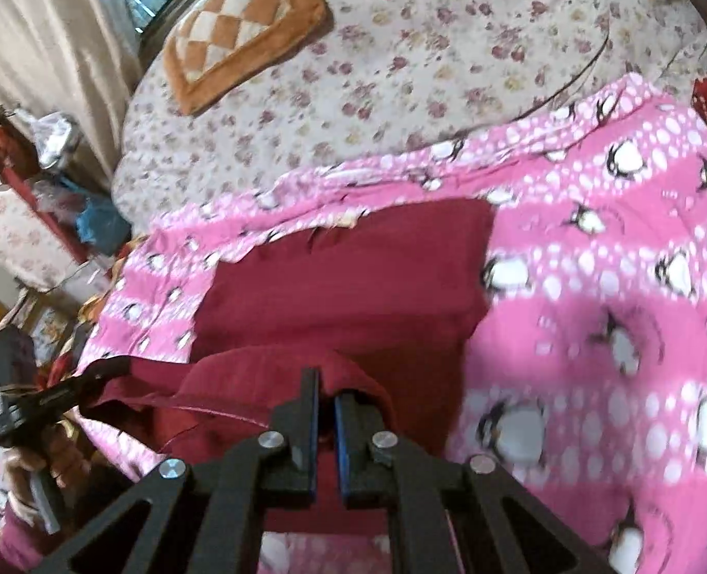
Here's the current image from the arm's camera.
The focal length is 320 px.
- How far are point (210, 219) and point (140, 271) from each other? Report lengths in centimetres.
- 24 cm.
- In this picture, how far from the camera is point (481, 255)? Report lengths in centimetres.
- 28 cm.
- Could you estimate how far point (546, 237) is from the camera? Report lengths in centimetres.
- 26 cm.
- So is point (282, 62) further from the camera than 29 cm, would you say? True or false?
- True.
